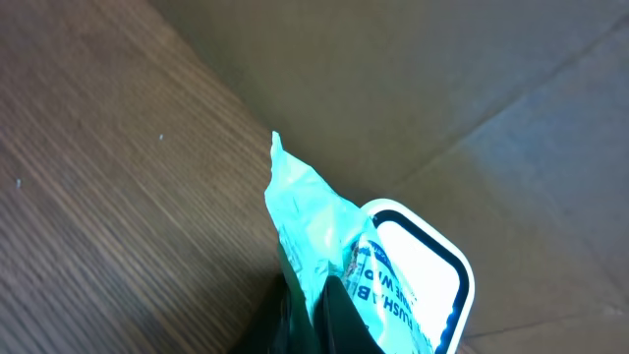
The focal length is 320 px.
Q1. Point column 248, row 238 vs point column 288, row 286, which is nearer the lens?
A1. point column 288, row 286

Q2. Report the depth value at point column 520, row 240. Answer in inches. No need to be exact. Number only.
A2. 8

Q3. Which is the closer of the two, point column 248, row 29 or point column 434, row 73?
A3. point column 434, row 73

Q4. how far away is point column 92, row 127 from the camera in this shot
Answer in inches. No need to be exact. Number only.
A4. 9

